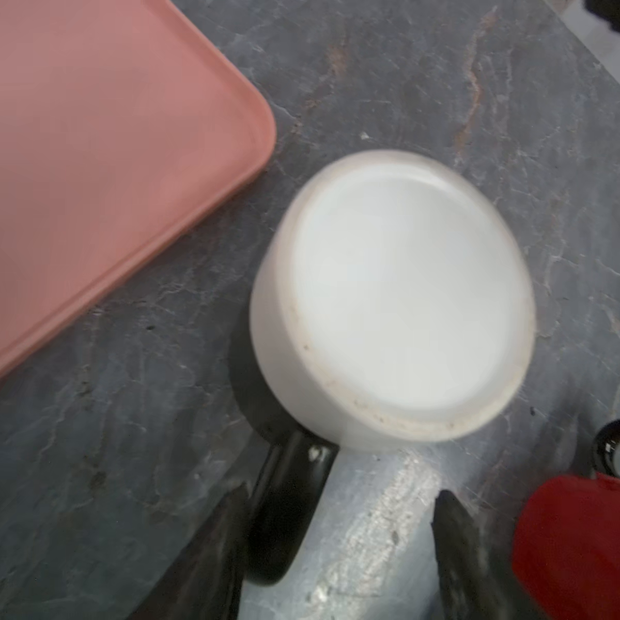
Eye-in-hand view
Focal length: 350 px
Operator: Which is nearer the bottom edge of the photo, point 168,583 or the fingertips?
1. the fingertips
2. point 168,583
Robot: 2.
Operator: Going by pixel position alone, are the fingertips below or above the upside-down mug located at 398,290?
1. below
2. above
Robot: 1.
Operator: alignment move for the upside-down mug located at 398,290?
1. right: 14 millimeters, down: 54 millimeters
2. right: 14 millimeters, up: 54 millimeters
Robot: 2.
